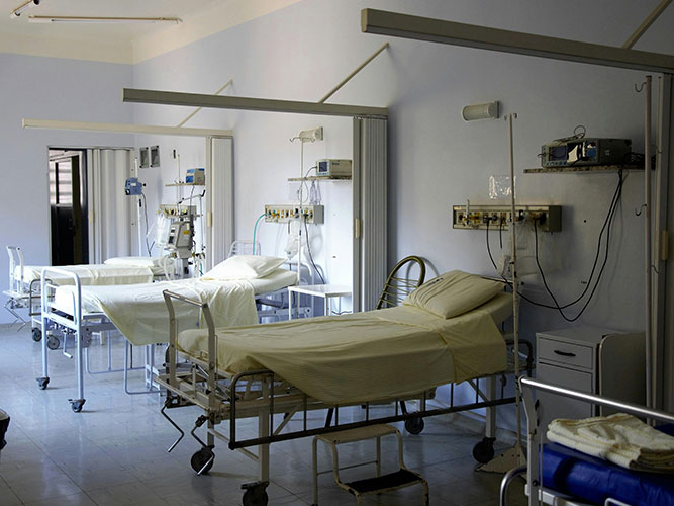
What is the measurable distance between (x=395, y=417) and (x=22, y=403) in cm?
340

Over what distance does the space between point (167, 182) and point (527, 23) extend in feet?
21.0

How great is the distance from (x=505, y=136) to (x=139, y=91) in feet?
8.28

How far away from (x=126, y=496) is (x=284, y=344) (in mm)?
1213

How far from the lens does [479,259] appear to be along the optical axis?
18.2 feet

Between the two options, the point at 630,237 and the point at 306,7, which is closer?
the point at 630,237

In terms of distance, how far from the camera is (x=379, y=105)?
253 inches

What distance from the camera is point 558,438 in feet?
9.43

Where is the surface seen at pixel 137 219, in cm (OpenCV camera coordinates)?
(-298, -51, 1119)

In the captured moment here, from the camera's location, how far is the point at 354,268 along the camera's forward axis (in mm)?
6169

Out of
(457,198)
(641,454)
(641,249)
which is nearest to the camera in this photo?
(641,454)

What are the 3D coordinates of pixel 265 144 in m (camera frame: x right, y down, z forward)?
(-0.78, -1.17, 8.10)

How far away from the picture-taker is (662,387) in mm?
4035

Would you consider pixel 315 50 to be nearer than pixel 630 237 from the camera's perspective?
No

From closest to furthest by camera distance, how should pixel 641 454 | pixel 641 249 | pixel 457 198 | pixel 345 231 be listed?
1. pixel 641 454
2. pixel 641 249
3. pixel 457 198
4. pixel 345 231

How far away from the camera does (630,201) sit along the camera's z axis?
4472 mm

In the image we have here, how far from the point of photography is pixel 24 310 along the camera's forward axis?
10291mm

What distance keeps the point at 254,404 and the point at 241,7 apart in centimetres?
574

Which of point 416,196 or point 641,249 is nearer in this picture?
point 641,249

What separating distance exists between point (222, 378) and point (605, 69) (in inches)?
117

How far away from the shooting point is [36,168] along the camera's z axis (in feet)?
33.6

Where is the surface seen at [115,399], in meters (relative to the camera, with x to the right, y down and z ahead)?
(-1.85, 1.22, 6.27)

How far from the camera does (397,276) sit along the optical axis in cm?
633
